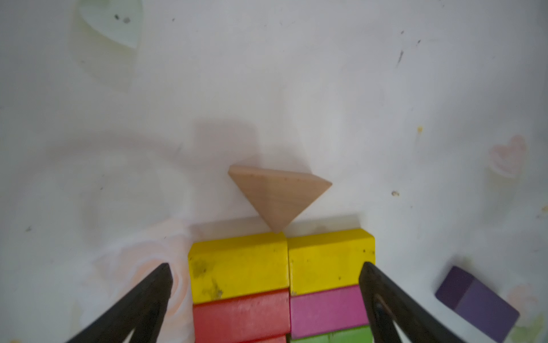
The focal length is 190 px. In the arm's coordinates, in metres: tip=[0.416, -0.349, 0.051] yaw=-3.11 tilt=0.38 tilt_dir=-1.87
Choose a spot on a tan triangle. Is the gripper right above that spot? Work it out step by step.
Tan triangle: pixel (278, 196)
Where the gripper would land: (263, 247)
Gap right in the image ≈ 0.007 m
Gap up in the image ≈ 0.034 m
Image right, in the arm's axes = (cos(yaw), sin(yaw)) = (cos(-3.11), sin(-3.11)) = (-1.000, -0.032)
Image up, in the arm's axes = (-sin(yaw), cos(yaw)) = (0.032, -1.000)
Move = gap right × image right + gap up × image up = 0.007 × (-1.000, -0.032) + 0.034 × (0.032, -1.000) = (-0.006, -0.034) m
Goal = tip + move = (0.416, -0.349) + (-0.006, -0.034) = (0.410, -0.383) m
Length of the move = √((-0.006)² + (-0.034)²) = 0.035 m
Lined up (within 0.02 m)? 0.035 ≥ 0.02, so no
